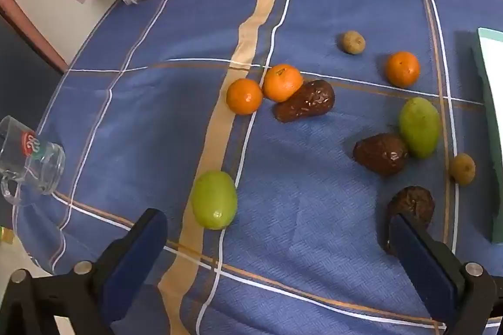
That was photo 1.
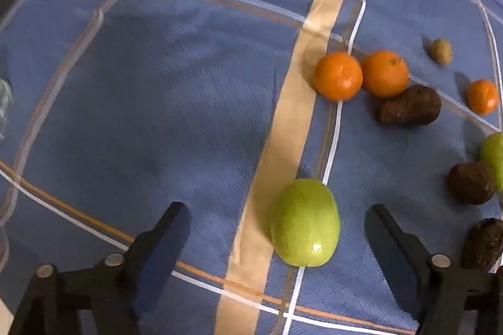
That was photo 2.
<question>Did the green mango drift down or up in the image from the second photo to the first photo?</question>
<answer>up</answer>
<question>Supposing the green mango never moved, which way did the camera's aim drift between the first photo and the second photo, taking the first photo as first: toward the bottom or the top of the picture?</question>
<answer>the top</answer>
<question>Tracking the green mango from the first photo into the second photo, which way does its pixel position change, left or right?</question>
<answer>left</answer>
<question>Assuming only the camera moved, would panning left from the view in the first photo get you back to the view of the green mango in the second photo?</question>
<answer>no</answer>
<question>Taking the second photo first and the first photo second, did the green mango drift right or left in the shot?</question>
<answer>right</answer>
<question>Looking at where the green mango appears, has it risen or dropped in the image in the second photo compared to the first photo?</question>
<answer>dropped</answer>
